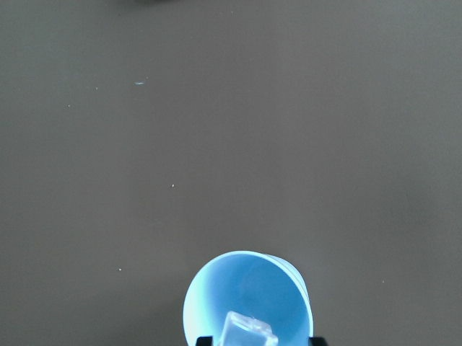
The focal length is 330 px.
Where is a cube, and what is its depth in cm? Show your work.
Pixel: (247, 334)
Opposite edges: (223, 328), (271, 328)
Size in the image = 271 - 223 = 48 px
Physical size ≈ 2.3 cm
Distance = focal length × physical size / size in the image = 330 × 2.3 / 48 = 15.8 cm
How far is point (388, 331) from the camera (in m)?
0.239
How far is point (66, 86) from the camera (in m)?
0.362
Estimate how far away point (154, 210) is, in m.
0.308
